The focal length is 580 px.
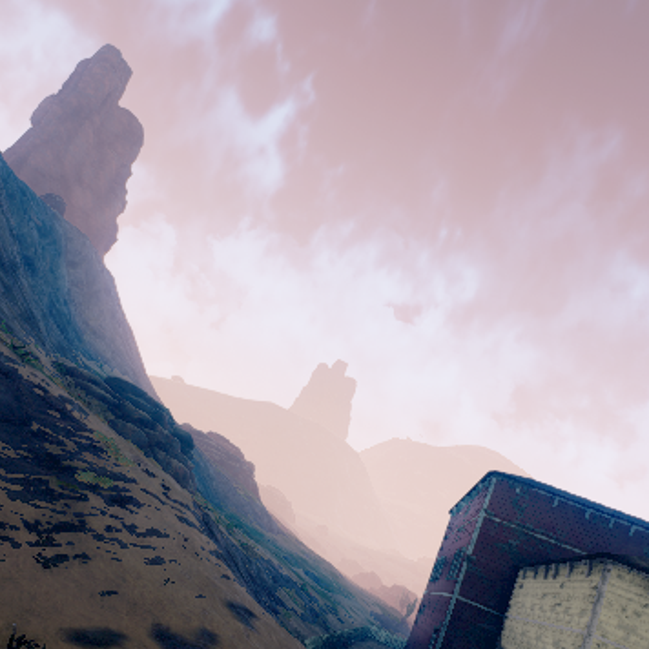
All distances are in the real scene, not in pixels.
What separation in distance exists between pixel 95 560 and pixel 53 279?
1969 inches

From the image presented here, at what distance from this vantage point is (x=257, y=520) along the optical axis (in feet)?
211

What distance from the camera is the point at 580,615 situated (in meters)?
15.5

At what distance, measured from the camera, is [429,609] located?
32.7 metres

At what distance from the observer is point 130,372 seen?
72517mm

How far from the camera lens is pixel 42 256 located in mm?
58254

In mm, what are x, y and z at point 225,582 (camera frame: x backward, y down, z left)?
(-17760, 8413, 3215)

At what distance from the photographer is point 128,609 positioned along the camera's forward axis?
1307 cm

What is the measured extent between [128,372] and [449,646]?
56.5 m

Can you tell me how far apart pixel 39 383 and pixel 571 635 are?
20.7 metres

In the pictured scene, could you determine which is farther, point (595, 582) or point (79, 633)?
point (595, 582)

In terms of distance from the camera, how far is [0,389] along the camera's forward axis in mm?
20649

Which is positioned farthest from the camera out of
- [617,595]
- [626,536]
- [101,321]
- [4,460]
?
[101,321]

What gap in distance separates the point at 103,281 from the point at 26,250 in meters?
26.3

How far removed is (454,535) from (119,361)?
50.4m

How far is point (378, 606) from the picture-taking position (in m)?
64.0

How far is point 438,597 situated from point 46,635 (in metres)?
25.0

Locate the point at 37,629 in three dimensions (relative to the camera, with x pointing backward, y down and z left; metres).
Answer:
(-10.82, 6.16, 5.76)

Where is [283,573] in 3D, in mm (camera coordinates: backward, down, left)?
(-40718, 18547, 3031)

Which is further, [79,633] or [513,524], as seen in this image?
[513,524]

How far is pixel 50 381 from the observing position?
78.8ft

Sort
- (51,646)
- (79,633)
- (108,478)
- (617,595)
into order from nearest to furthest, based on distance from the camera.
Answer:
(51,646), (79,633), (617,595), (108,478)
